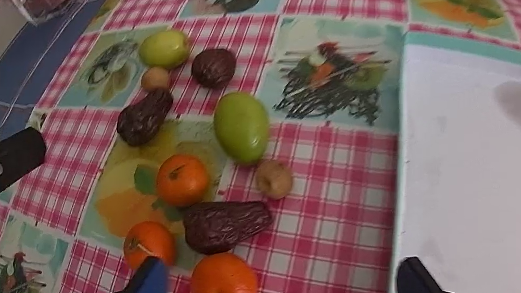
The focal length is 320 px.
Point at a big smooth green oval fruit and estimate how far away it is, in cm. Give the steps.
Pixel: (242, 120)
Endpoints: (241, 92), (241, 163)
Apparent size = 163 - 92 = 71 px
Actual size ≈ 4.9 cm
Depth = focal length × actual size / apparent size = 320 × 4.9 / 71 = 22.1 cm
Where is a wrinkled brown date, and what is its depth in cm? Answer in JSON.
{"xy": [140, 120], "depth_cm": 22.9}
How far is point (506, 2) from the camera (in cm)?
26.7
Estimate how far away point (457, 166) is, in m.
0.20
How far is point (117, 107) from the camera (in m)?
0.28
